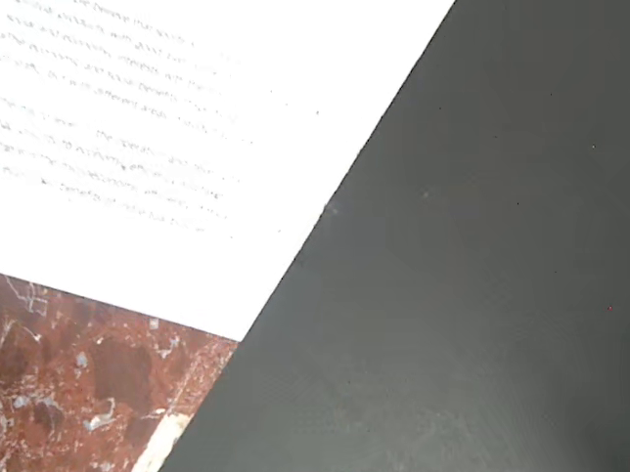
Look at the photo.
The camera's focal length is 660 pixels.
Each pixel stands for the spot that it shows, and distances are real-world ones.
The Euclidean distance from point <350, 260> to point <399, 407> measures 0.047 meters.
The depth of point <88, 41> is 0.236 meters.
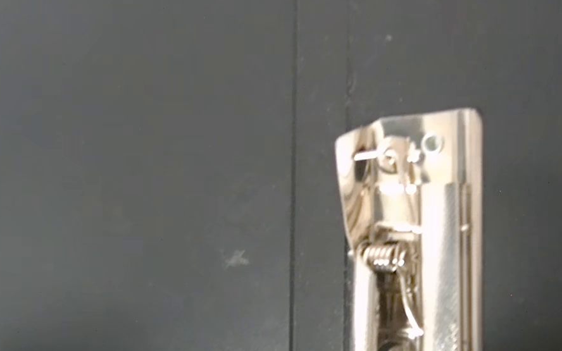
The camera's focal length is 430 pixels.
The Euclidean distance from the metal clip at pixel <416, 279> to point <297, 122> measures 0.058 meters.
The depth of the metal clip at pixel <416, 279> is 0.093 meters.
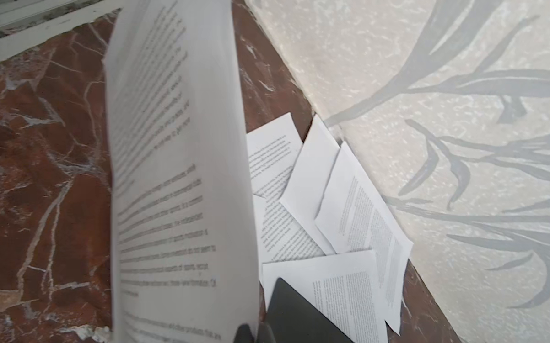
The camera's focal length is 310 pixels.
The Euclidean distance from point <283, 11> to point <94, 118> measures 0.387 meters.
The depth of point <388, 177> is 0.668 meters.
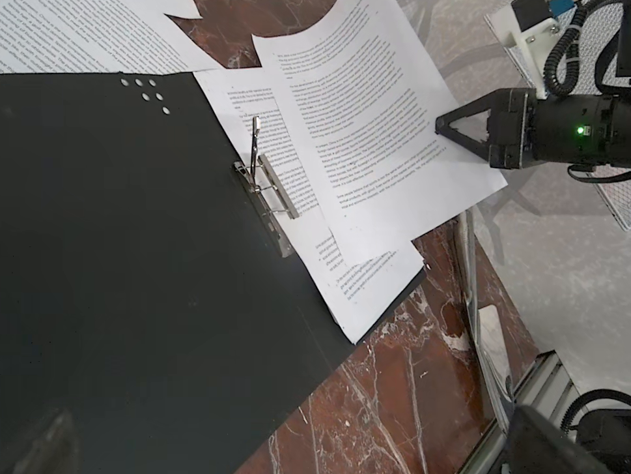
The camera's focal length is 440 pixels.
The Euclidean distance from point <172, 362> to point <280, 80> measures 0.361 meters.
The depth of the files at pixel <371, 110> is 0.520 meters.
